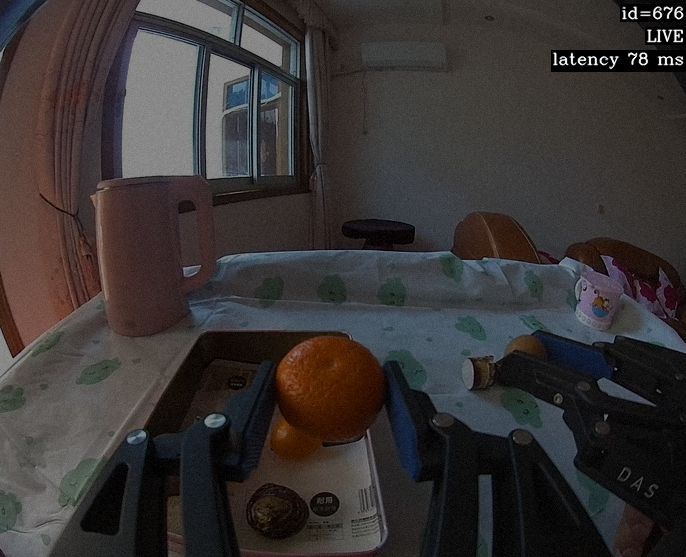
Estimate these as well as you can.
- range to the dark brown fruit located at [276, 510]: 10.7 centimeters.
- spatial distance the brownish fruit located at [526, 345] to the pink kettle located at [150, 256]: 39.6 centimeters.
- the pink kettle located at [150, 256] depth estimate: 29.5 centimeters.
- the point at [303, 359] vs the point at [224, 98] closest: The point at [303, 359].
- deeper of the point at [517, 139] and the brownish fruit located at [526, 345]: The point at [517, 139].
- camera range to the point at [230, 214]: 144.7 centimeters.
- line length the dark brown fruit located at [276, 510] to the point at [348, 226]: 209.5 centimeters.
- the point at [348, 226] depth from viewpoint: 213.1 centimeters.
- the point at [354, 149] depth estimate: 240.4 centimeters.
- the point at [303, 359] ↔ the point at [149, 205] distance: 31.3 centimeters.
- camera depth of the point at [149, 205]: 27.6 centimeters.
